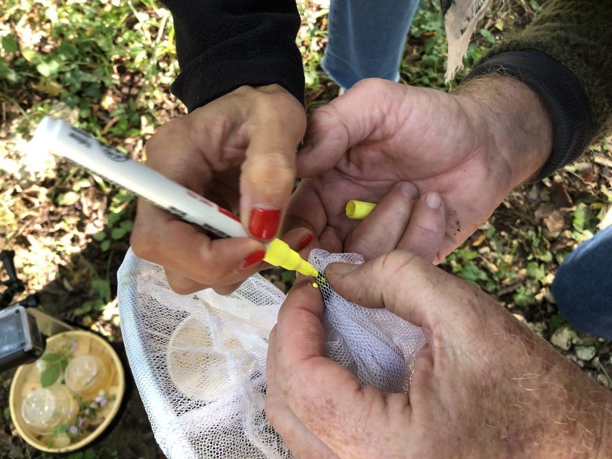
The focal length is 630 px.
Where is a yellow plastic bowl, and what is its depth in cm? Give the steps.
Location: (33, 382)
Edges: (17, 430), (113, 349)
Size in the image = sqrt((113 - 17)^2 + (430 - 349)^2) = 126 px
True size: about 25.0 cm
Distance from the camera = focal length * true size / size in the image = 630 * 25.0 / 126 = 125.0 cm
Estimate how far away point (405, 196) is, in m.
1.021
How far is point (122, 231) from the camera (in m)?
1.388
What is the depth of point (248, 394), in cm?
92.5
